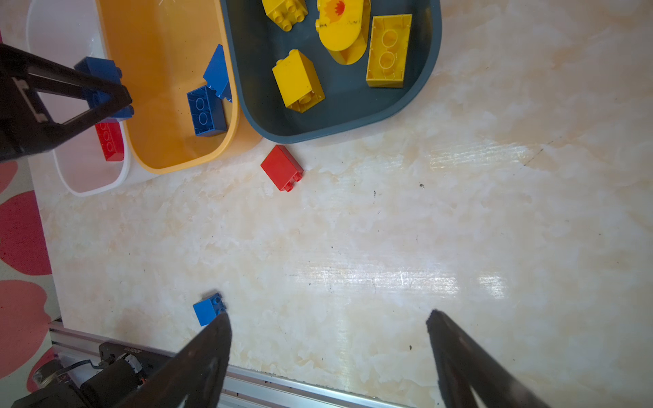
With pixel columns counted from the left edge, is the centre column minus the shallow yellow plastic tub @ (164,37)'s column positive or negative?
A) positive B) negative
A
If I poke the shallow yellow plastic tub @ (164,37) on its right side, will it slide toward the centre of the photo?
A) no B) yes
A
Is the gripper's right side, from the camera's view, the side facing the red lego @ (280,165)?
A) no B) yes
A
